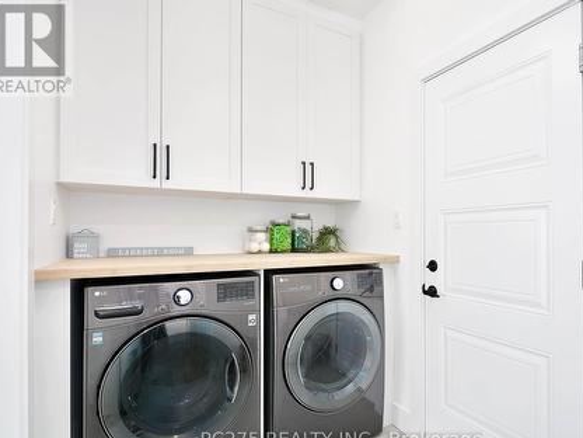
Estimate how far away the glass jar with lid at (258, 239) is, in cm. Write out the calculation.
Endpoints: (257, 226), (257, 253)
Actual span: about 18.3 cm
Span in the image = 253 - 226 = 27 px
Focal length: about 350 px
Distance from the camera = focal length * actual span / span in the image = 350 * 18.3 / 27 = 237.2 cm
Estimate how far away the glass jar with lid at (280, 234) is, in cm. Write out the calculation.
Endpoints: (280, 221), (280, 252)
Actual span: about 21.9 cm
Span in the image = 252 - 221 = 31 px
Distance from the camera = focal length * actual span / span in the image = 350 * 21.9 / 31 = 247.3 cm
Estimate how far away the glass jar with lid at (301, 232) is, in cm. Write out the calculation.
Endpoints: (301, 213), (301, 251)
Actual span: about 27.8 cm
Span in the image = 251 - 213 = 38 px
Distance from the camera = focal length * actual span / span in the image = 350 * 27.8 / 38 = 256.1 cm
